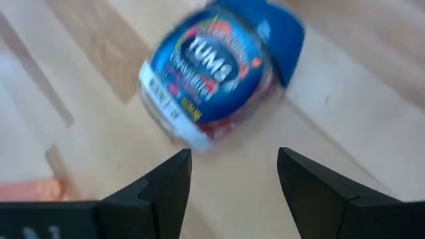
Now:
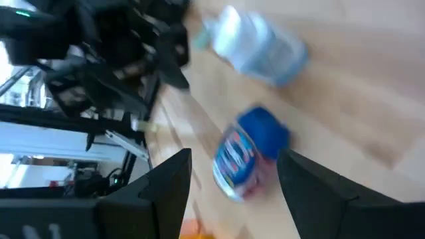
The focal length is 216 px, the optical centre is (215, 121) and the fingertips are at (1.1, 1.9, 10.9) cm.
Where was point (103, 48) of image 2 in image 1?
out of view
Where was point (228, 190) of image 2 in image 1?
[184, 126]
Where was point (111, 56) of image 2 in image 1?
out of view
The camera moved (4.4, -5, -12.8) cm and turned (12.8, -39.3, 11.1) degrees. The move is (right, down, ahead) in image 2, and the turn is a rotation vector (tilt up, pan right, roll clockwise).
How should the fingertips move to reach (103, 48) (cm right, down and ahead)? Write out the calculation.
Match in image 1: out of view, so can't triangulate
Depth ≈ 25.2 cm
Right of the camera ≈ -13.3 cm
Down from the camera ≈ -8.7 cm
Offset = (right, down, depth) - fingertips = (-13.3, -8.7, 25.2) - (1.1, 1.9, 10.9) = (-14.4, -10.6, 14.3) cm
If I closed now, would that point be between the fingertips? no
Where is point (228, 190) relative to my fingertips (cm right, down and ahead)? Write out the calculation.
Match in image 1: (184, 126)
Lens distortion: small
With the camera's turn undone = (184, 126) rotated by (-12.8, 39.3, -11.1) degrees = (355, 172)
Parallax in x = 355 - 228 = 127 px
Pixels from centre = 355 - 215 = 140 px
Depth = (focal length × move right - pixels from centre × move ahead) / parallax = (216 × 4.4 - 140 × (-12.8)) / 127 = (950.4 - (-1792)) / 127 = 2742.4 / 127 = 21.6 cm
Right of the camera = (x - centre x) × depth / focal length = (228 - 215) × 21.6 / 216 = 1.3 cm
Down from the camera = (y - centre y) × depth / focal length = (190 - 121) × 21.6 / 216 = 6.9 cm
Offset = (right, down, depth) - fingertips = (1.3, 6.9, 21.6) - (1.1, 1.9, 10.9) = (0.2, 5.0, 10.7) cm
If I closed now, would that point be between the fingertips? no
